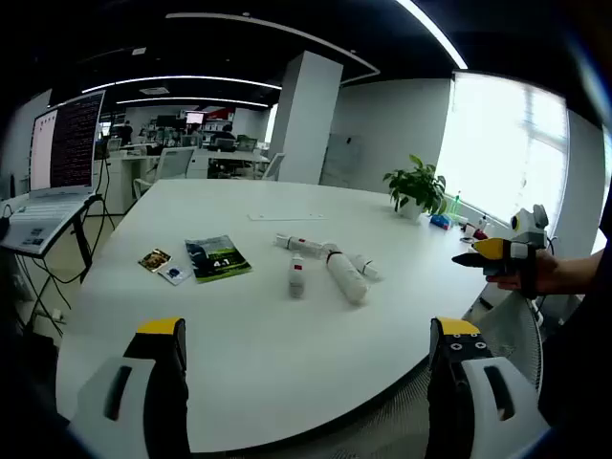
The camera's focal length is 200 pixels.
Find the depth of the spot at x=343, y=362.
24.1 cm
How far into the scene is the spot at x=189, y=219, counting from the camera?
54.8 cm
Now find how far the spot at x=367, y=171 is from the spot at x=189, y=219.
316.2 cm
hey which is further back, the spot at x=367, y=73 or the spot at x=296, y=203
The spot at x=367, y=73
Check: the spot at x=298, y=213 nearer than 30 cm to camera? (Y/N)
N
Identify the one closer to the camera: the spot at x=186, y=254 or the spot at x=367, y=171.
The spot at x=186, y=254
